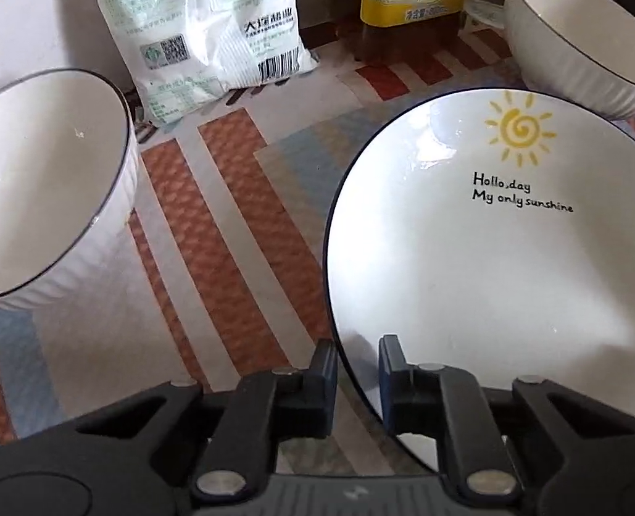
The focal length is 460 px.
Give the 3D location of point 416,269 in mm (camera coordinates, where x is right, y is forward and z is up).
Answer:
(44, 203, -5)

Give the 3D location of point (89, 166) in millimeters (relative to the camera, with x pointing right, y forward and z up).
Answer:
(-108, 195, 42)

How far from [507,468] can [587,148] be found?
8.33 inches

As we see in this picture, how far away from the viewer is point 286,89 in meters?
0.254

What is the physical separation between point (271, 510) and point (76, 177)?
0.195m

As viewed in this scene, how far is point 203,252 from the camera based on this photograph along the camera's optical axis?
213 millimetres

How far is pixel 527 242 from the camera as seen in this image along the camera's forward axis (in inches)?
8.31

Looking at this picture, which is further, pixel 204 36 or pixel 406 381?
pixel 204 36

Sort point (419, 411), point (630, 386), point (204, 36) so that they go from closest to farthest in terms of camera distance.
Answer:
point (419, 411) → point (630, 386) → point (204, 36)

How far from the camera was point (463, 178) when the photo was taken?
0.723 ft

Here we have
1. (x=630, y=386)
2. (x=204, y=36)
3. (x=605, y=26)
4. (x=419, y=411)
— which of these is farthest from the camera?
(x=605, y=26)

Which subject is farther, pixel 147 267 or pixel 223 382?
pixel 147 267

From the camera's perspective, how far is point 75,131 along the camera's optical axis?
0.195m

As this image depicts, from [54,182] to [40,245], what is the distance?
32 mm

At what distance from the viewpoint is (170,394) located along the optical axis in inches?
3.57

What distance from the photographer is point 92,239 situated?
15.7 cm

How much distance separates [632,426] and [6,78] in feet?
1.006

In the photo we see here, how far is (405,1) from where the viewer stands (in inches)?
8.76

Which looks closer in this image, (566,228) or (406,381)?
(406,381)

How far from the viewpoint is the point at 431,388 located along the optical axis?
4.03 inches

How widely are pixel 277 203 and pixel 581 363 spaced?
0.165 m

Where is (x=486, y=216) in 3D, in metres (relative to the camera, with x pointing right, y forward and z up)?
(0.083, 0.217, 0.020)
